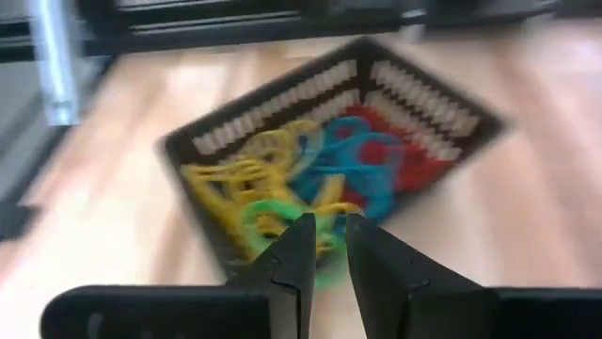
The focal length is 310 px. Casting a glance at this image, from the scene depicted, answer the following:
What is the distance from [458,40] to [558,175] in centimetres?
15.2

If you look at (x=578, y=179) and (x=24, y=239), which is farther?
(x=24, y=239)

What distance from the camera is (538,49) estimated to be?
255 mm

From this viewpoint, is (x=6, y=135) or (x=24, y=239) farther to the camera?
(x=6, y=135)

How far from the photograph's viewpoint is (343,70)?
0.689 ft

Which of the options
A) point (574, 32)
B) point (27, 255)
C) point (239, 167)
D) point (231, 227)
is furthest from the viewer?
point (574, 32)

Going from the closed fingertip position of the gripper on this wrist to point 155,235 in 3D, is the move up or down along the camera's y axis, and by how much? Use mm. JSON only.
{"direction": "down", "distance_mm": 23}

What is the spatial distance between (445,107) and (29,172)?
0.313 m

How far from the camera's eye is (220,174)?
17.1cm

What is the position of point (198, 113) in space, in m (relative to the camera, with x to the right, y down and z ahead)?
(-0.090, -0.050, 0.261)

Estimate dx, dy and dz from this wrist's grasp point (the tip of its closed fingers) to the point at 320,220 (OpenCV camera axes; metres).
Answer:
(-0.002, 0.006, 0.045)

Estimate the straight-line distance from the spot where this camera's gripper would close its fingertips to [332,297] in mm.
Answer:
72

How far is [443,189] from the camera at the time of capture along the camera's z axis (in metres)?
0.191

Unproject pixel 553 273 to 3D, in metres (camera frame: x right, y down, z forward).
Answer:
(0.129, 0.052, 0.156)

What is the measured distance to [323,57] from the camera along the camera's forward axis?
0.202 meters

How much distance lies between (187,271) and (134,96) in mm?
190

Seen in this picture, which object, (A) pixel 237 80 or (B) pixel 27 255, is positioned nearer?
(B) pixel 27 255

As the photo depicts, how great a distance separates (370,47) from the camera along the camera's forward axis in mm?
205

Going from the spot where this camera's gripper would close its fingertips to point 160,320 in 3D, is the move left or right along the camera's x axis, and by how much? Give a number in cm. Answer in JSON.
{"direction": "left", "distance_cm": 2.8}

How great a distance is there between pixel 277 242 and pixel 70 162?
24.8cm

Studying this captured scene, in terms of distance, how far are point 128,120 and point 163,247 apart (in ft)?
0.450

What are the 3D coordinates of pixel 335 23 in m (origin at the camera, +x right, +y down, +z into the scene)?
(0.032, -0.146, 0.299)

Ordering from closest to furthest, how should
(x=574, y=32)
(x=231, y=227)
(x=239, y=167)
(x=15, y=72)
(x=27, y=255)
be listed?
(x=231, y=227)
(x=239, y=167)
(x=27, y=255)
(x=574, y=32)
(x=15, y=72)

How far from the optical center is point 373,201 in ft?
0.537

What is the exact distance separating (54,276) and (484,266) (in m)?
0.256

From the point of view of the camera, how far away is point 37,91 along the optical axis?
311 mm

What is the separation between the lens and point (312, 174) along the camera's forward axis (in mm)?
181
